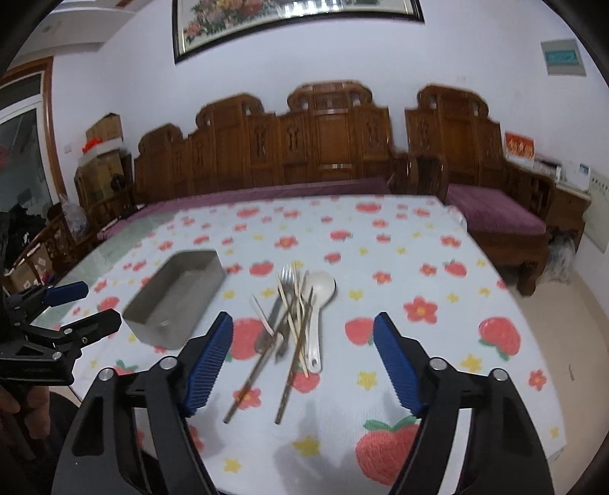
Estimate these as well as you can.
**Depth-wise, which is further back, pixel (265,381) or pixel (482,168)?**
pixel (482,168)

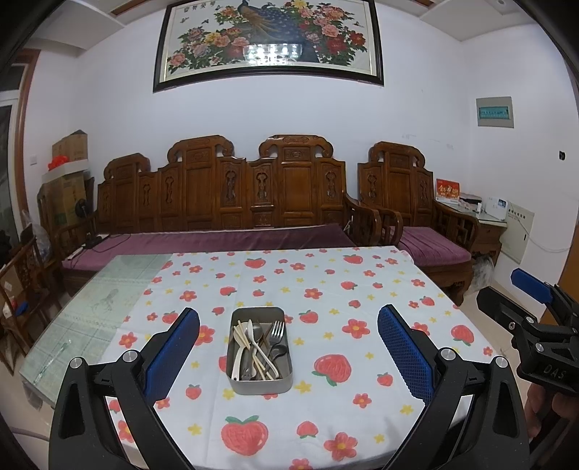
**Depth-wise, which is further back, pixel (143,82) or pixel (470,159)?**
pixel (470,159)

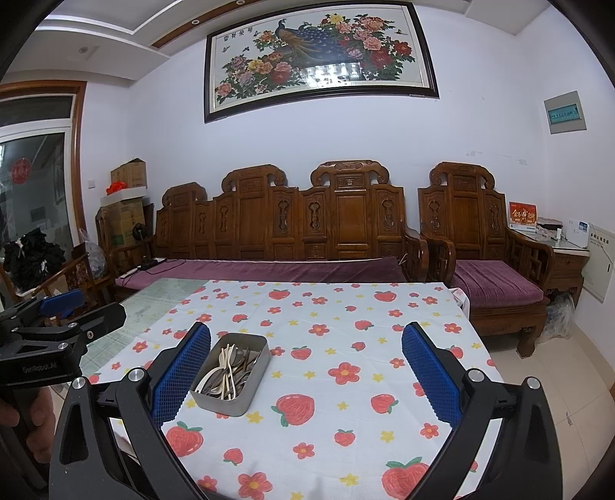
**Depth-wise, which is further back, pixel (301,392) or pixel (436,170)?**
pixel (436,170)

